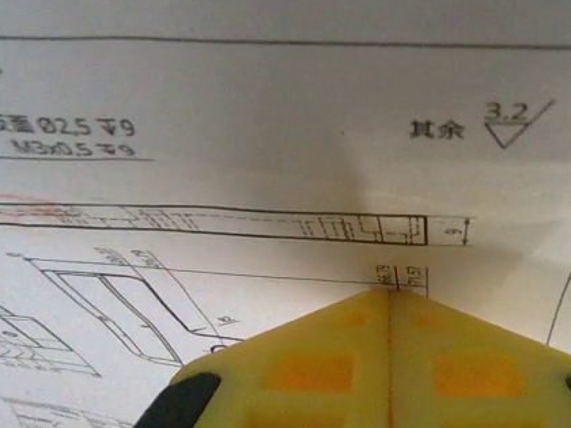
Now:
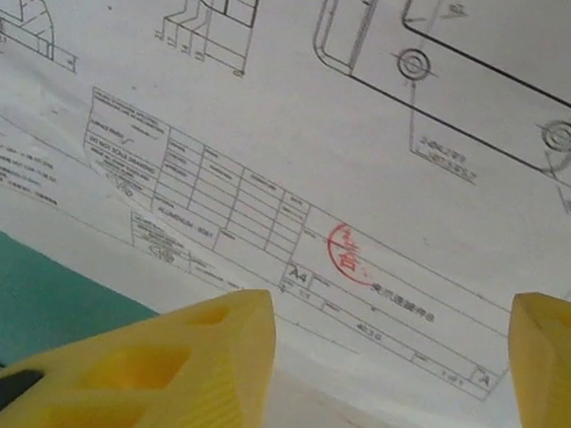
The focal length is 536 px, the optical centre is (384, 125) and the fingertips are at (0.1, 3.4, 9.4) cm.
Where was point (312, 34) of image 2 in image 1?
[126, 348]
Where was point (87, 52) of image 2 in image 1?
out of view
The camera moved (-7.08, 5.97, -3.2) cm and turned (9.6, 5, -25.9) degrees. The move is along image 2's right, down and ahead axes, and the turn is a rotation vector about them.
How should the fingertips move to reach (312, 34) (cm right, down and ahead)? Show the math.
Same point in image 1: (126, 348)
Lens distortion: small
Corrected for the turn = (126, 348) rotated by (-9.6, -5, 25.9) degrees = (-58, 305)
Parallax in x = -58 − 312 = -370 px
Pixels from centre = -58 − 384 = -442 px
Depth = (focal length × move right − pixels from centre × move ahead) ÷ parallax = (536 × (-7.08) − (-442) × (-3.2)) ÷ (-370) = (-3794.88 − 1414.4) ÷ (-370) = -5209.28 ÷ (-370) = 14.1 cm
Right of the camera = (x − centre x) × depth ÷ focal length = (312 − 384) × 14.1 ÷ 536 = -1.9 cm
Down from the camera = (y − centre y) × depth ÷ focal length = (34 − 125) × 14.1 ÷ 536 = -2.4 cm
From the fingertips = (right, down, depth) − fingertips = (-1.9, -2.4, 14.1) − (0.1, 3.4, 9.4) = (-2.0, -5.8, 4.7) cm
Between the fingers? no
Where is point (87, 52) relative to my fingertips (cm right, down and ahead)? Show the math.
Same point in image 1: out of view, so can't triangulate
Depth ≈ 17.1 cm
Right of the camera = (x − centre x) × depth ÷ focal length = (87 − 384) × 17.1 ÷ 536 = -9.5 cm
Down from the camera = (y − centre y) × depth ÷ focal length = (52 − 125) × 17.1 ÷ 536 = -2.3 cm
From the fingertips = (right, down, depth) − fingertips = (-9.5, -2.3, 17.1) − (0.1, 3.4, 9.4) = (-9.6, -5.7, 7.7) cm
Between the fingers? no
